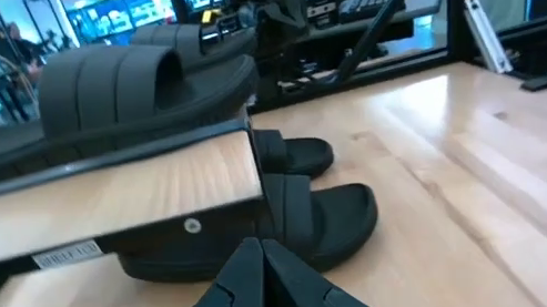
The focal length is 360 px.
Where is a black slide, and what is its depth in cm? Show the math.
Location: (120, 100)
Edge pixels: (71, 50), (100, 154)
Span in pixels = √((100 − 71)² + (154 − 50)²) = 108 px
True span ≈ 7.7 cm
Depth = focal length × true span ÷ span in pixels = 360 × 7.7 ÷ 108 = 25.7 cm
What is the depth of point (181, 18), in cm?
119.4
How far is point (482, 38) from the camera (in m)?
0.610
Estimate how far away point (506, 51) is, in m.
0.668
